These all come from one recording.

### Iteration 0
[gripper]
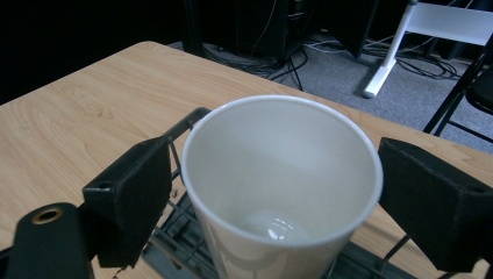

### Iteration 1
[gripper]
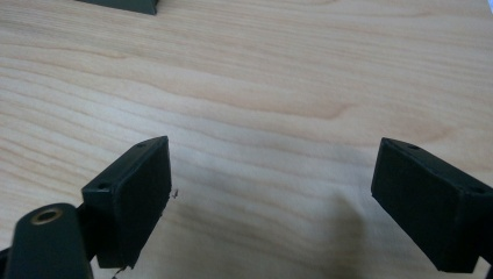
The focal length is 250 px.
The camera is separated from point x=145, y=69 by 0.148m.
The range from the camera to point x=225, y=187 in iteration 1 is 0.112m.
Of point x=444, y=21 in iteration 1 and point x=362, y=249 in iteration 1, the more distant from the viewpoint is point x=444, y=21 in iteration 1.
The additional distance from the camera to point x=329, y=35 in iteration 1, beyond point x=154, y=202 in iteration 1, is 0.085m.
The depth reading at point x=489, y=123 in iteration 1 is 0.130m.
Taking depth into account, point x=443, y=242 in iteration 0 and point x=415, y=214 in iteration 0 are 0.010m apart.
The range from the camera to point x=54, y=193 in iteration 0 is 0.257m.
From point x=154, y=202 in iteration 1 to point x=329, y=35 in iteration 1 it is 0.147m.
